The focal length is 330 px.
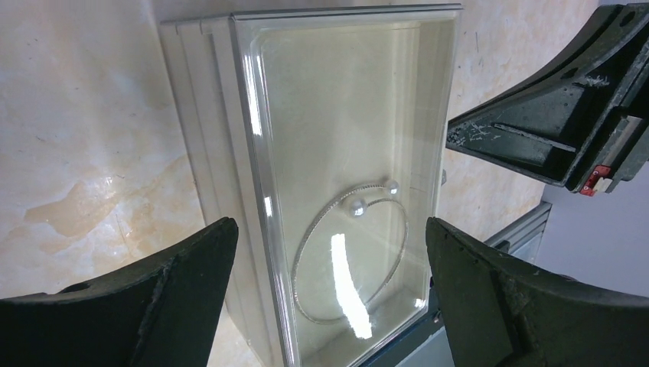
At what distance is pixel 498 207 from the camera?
1.902 ft

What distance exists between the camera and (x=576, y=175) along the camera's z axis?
19.2 centimetres

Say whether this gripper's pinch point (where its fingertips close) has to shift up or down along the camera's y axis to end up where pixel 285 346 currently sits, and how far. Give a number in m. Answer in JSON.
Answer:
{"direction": "down", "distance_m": 0.072}

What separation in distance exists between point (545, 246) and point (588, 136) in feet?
2.526

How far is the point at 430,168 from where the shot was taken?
9.09 inches

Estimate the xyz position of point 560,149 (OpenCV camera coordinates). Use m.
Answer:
(0.142, -0.021, 0.201)

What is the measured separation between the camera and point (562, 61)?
0.194 m

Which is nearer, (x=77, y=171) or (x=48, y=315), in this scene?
(x=48, y=315)

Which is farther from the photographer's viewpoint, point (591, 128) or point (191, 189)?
point (191, 189)

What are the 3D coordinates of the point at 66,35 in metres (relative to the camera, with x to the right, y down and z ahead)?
(-0.131, -0.074, 0.162)

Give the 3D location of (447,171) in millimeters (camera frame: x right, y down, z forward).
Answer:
(153, -16, 431)

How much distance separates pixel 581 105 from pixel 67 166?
11.47 inches

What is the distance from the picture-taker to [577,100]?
188 millimetres

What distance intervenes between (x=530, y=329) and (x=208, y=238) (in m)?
0.098

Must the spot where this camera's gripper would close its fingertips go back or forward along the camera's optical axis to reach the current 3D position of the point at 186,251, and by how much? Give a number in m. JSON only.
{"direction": "back", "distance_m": 0.049}

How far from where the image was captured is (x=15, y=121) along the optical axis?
0.161 metres

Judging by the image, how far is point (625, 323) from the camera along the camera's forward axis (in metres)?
0.049

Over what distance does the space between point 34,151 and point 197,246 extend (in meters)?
0.132

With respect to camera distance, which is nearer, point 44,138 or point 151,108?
point 44,138

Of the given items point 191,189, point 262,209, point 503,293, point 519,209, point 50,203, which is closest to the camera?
point 503,293

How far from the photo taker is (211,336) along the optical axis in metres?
0.119

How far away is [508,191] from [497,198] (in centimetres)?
4.0

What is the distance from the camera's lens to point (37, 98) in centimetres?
16.3

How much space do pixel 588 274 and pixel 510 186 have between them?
39.5 cm

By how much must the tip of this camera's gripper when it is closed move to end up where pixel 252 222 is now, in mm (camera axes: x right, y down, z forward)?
(-37, 0, 10)

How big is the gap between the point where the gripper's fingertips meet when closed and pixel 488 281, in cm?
7.4

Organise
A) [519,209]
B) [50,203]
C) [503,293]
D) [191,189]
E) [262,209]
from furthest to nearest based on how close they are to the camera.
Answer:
[519,209], [191,189], [50,203], [262,209], [503,293]
